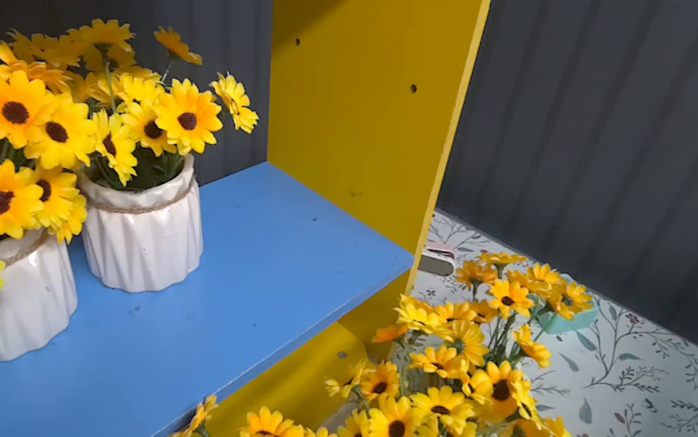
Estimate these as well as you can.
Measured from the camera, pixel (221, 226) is 425 millimetres away.
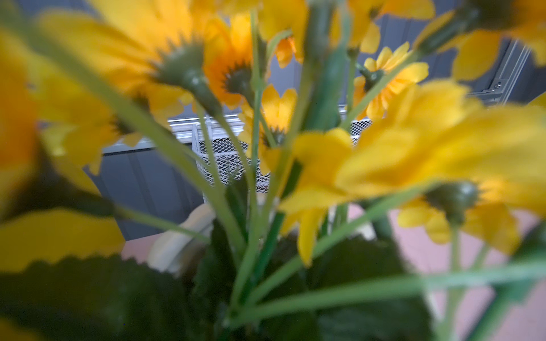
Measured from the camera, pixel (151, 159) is 310 millimetres away.
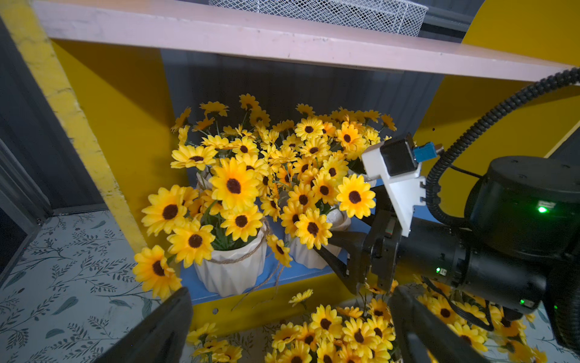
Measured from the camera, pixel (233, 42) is 106 millimetres away.
